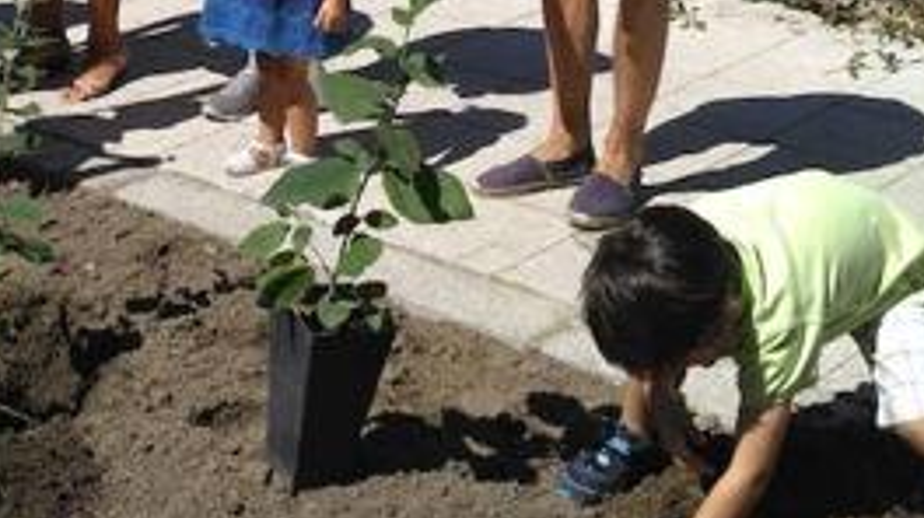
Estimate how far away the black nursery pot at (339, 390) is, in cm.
349.2
